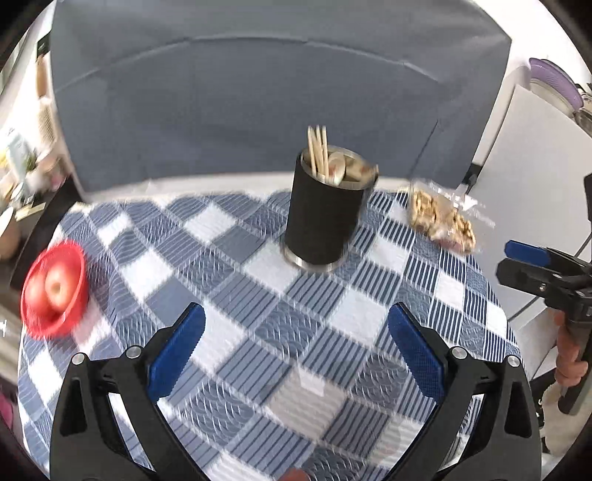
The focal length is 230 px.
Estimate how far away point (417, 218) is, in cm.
44.3
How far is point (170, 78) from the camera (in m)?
0.297
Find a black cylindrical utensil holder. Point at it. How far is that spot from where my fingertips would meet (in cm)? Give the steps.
Where the fingertips would meet: pixel (294, 300), depth ≈ 13.1 cm
Black cylindrical utensil holder: pixel (323, 214), depth ≈ 27.4 cm
Forward = object depth − fingertip depth = 27.4 − 13.1 = 14.3 cm
Right of the fingertips ≈ 3.5 cm
Down from the fingertips ≈ -6.6 cm
Straight-line distance = √(forward² + right² + down²) = √(14.3² + 3.5² + (-6.6)²) = 16.1 cm
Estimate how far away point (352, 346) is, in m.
0.279
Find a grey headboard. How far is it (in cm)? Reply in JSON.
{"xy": [173, 87], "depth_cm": 31.3}
